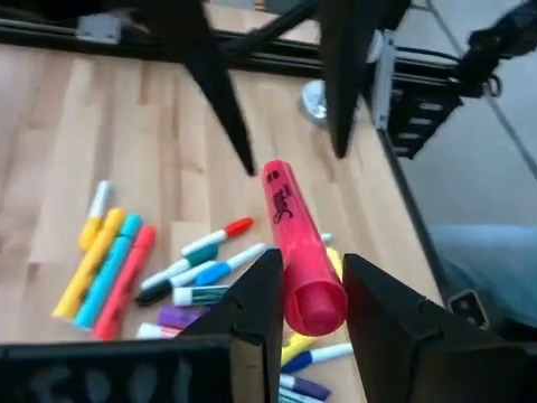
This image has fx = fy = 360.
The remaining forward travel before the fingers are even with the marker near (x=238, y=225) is 11.3 inches.
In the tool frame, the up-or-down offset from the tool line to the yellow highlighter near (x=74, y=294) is 5.2 inches down.
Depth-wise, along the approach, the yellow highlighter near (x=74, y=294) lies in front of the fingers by 7.1 inches.
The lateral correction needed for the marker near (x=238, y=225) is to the left.
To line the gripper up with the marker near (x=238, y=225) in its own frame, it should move 2.5 inches left and 4.3 inches down.
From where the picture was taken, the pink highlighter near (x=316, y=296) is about 3.8 inches away.
